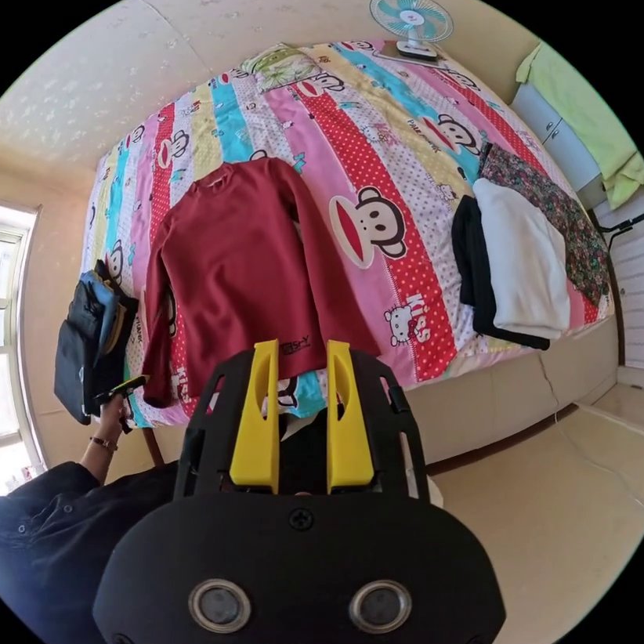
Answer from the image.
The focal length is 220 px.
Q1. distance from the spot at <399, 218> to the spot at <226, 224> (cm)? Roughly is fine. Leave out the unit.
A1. 49

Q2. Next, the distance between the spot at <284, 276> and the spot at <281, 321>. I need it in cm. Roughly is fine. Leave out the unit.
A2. 12

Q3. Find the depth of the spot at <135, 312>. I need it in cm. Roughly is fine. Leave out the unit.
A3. 62

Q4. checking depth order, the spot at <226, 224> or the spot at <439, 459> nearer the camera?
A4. spot at <226, 224>

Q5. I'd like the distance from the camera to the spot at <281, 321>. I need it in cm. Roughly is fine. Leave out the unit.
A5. 54

